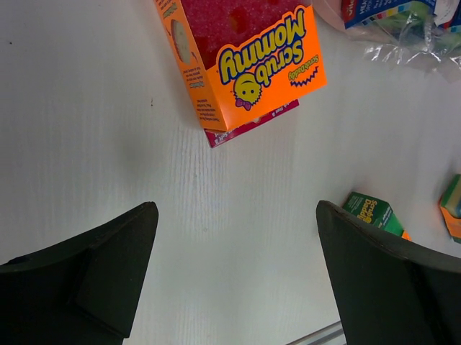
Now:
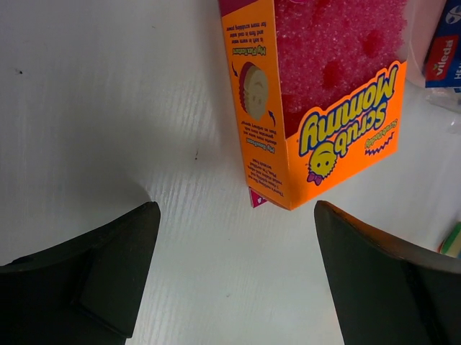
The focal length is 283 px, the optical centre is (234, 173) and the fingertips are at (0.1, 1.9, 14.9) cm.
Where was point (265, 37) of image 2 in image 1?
out of view
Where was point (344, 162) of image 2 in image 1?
[270, 91]
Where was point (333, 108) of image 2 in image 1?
[246, 45]
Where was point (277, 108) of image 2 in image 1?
[194, 47]
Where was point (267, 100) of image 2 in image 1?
[188, 44]
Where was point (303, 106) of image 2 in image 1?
[218, 45]
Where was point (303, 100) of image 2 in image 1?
[217, 41]
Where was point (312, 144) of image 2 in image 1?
[232, 74]
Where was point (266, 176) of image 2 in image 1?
[207, 110]
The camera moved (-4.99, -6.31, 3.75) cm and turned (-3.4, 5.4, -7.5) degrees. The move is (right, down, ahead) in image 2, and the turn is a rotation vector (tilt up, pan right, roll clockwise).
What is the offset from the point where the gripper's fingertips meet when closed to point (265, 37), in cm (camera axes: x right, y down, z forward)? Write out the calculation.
In image 1: out of view, so can't triangulate
Estimated depth: about 11.8 cm
Right of the camera = (x - centre x) * depth / focal length = (265 - 234) * 11.8 / 283 = 1.3 cm
Down from the camera = (y - centre y) * depth / focal length = (37 - 173) * 11.8 / 283 = -5.7 cm
Offset = (right, down, depth) - fingertips = (1.3, -5.7, 11.8) - (0.1, 1.9, 14.9) = (1.2, -7.6, -3.1) cm
Between the fingers? no
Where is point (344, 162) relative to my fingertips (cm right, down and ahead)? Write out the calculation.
In image 1: (270, 91)
Lens distortion: small
Corrected for the turn = (270, 91) rotated by (3.4, -5.4, 7.5) degrees = (255, 77)
Parallax in x = 255 - 344 = -89 px
Pixels from centre = 255 - 234 = 21 px
Depth = (focal length * move right - pixels from centre * move ahead) / parallax = (283 * (-4.99) - 21 * 3.75) / (-89) = (-1412.17 - 78.75) / (-89) = -1490.92 / (-89) = 16.8 cm
Right of the camera = (x - centre x) * depth / focal length = (344 - 234) * 16.8 / 283 = 6.5 cm
Down from the camera = (y - centre y) * depth / focal length = (162 - 173) * 16.8 / 283 = -0.7 cm
Offset = (right, down, depth) - fingertips = (6.5, -0.7, 16.8) - (0.1, 1.9, 14.9) = (6.4, -2.6, 1.9) cm
Between the fingers? no
